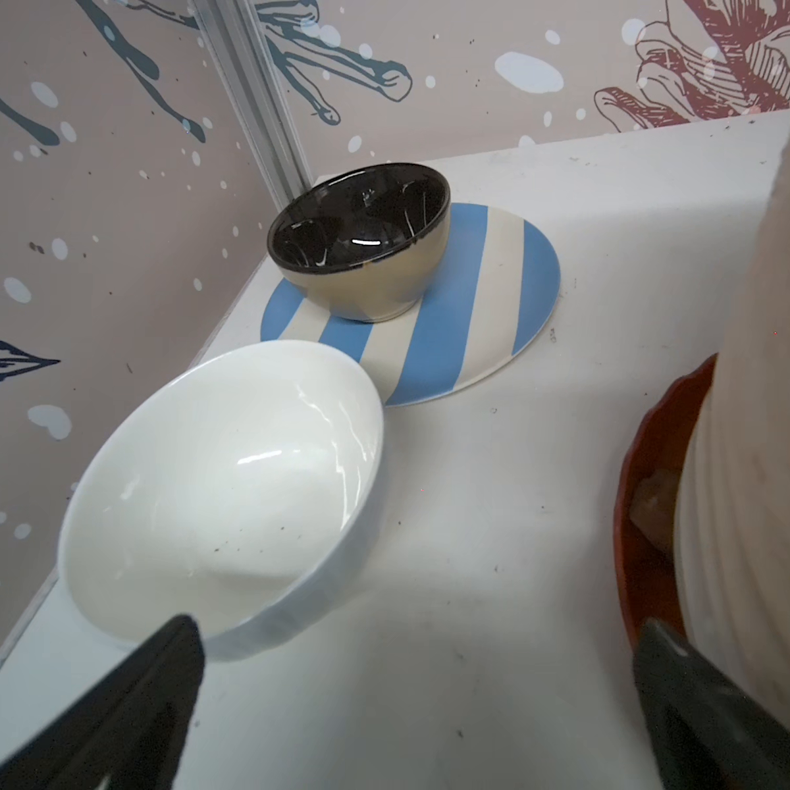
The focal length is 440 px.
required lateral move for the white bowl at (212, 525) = Left
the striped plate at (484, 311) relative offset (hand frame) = Right 4 centimeters, up 0 centimeters, forward 20 centimeters
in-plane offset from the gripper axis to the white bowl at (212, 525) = Left 9 centimeters, down 5 centimeters
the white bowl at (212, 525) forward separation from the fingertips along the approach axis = 9 centimeters
